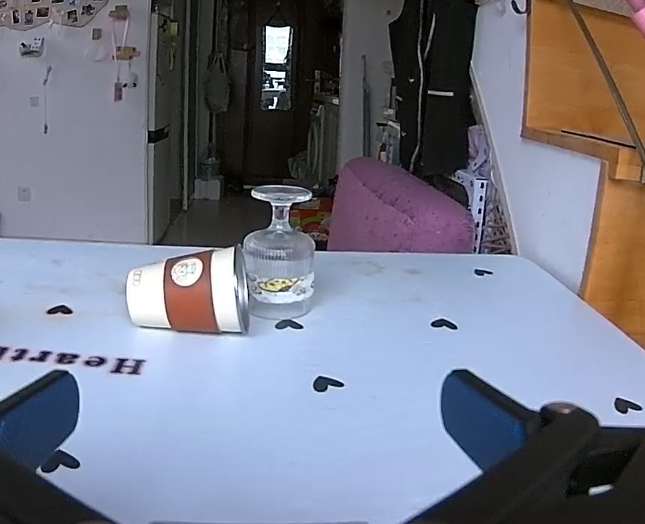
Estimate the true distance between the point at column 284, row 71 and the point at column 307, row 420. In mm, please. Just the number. 4308
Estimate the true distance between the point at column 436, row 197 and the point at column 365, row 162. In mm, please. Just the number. 482
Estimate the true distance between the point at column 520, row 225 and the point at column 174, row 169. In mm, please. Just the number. 2895
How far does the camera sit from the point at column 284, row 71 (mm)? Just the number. 4341
